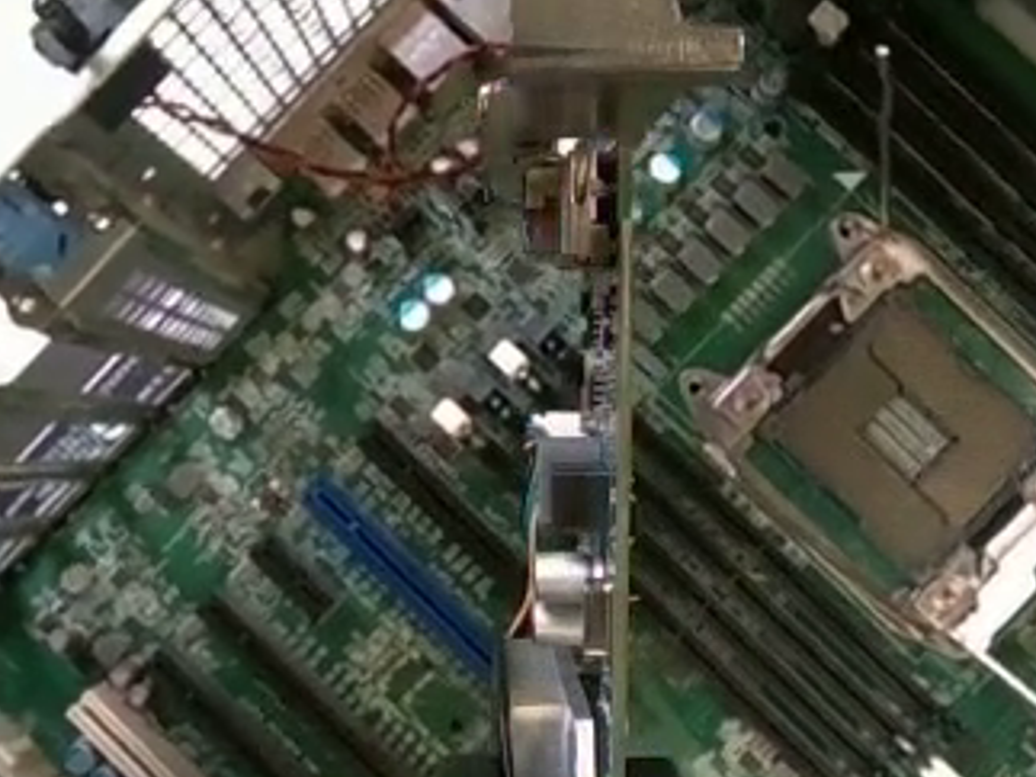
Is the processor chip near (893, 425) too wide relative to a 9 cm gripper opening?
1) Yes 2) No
2
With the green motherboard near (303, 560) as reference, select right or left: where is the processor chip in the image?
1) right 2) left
1
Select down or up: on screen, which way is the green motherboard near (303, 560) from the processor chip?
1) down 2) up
1
